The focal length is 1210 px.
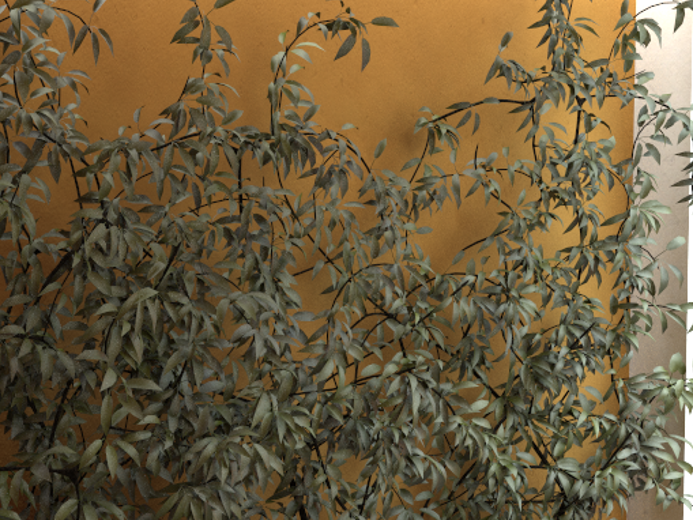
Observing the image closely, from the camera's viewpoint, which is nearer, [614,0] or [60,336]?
[60,336]

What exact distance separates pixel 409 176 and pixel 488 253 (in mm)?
381

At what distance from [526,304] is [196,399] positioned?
1073 mm

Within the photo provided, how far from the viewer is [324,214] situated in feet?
11.5

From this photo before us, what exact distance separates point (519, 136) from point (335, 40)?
0.73 metres

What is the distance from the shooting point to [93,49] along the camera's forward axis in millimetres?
2862

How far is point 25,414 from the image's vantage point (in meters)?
2.89

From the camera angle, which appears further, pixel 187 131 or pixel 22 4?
pixel 187 131

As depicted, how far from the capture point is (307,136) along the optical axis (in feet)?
10.5

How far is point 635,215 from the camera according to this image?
3606mm

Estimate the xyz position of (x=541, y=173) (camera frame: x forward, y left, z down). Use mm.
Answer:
(3666, -584, -259)

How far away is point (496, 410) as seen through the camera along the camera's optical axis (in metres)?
3.56

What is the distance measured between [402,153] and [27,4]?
1271 millimetres

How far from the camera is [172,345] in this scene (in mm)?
2992

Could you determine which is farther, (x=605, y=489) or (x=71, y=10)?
(x=605, y=489)

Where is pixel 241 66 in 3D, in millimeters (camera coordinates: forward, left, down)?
(3372, 293, -541)

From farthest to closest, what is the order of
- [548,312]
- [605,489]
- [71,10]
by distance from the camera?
1. [548,312]
2. [605,489]
3. [71,10]

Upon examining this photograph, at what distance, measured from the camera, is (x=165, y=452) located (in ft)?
8.85

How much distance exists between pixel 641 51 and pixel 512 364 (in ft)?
4.17

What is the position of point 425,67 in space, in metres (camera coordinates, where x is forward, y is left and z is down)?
(3.71, -0.24, -0.59)

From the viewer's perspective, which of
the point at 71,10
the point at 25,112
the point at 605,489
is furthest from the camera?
the point at 605,489

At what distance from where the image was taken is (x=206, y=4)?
10.9ft

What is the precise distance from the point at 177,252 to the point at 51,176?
0.43 m
